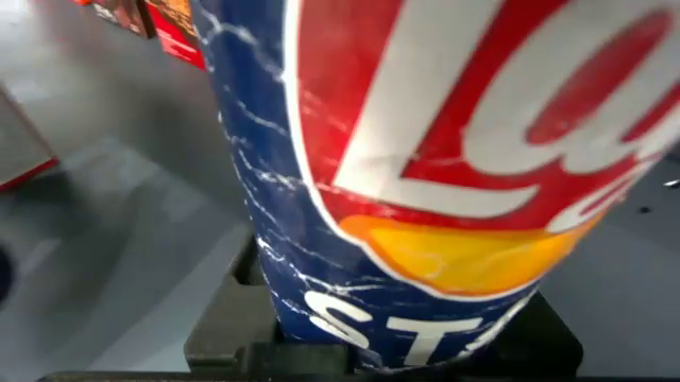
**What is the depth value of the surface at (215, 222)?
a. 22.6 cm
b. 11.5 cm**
a

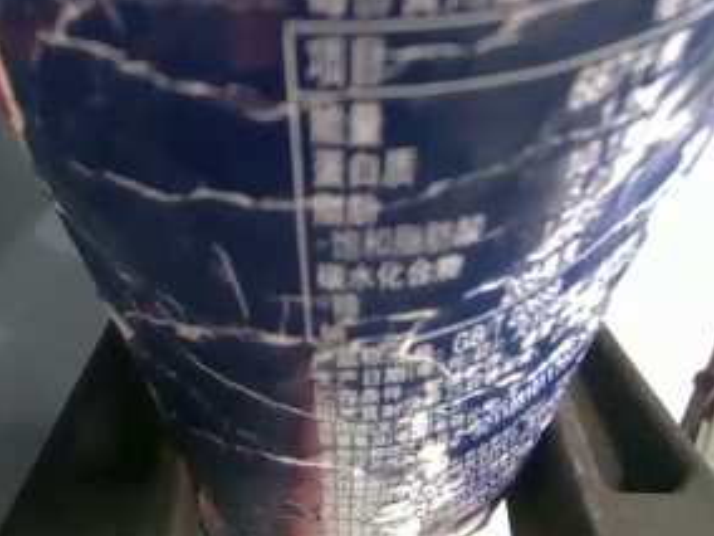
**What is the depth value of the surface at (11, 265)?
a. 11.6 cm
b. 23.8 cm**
b

